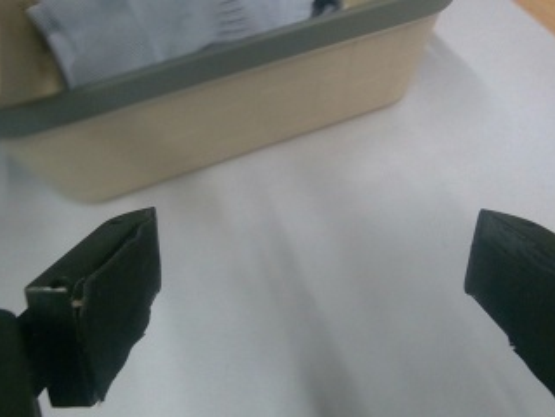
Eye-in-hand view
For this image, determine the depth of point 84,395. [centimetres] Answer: ~6.4 cm
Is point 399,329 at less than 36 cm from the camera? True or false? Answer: True
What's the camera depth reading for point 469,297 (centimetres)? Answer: ~19.4 cm
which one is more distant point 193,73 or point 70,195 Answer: Point 70,195
